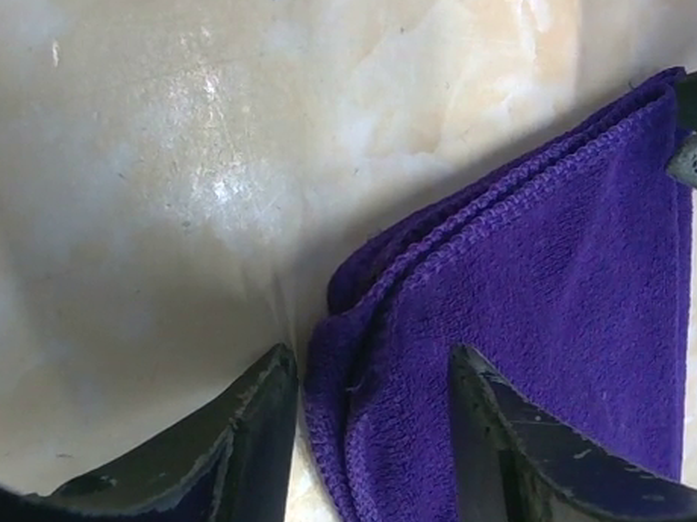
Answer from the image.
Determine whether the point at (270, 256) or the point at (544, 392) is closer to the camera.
Of the point at (270, 256) and the point at (544, 392), the shallower in depth is the point at (270, 256).

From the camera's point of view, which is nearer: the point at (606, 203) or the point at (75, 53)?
Looking at the point at (606, 203) and the point at (75, 53), the camera sits closer to the point at (75, 53).

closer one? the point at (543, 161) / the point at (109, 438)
Comparing the point at (543, 161) and the point at (109, 438), the smaller distance from the camera belongs to the point at (109, 438).

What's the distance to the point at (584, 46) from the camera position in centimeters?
The point at (584, 46) has a depth from the camera of 18.3 cm.

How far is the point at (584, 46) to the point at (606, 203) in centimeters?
The vector from the point at (584, 46) to the point at (606, 203) has a length of 4.8 cm.

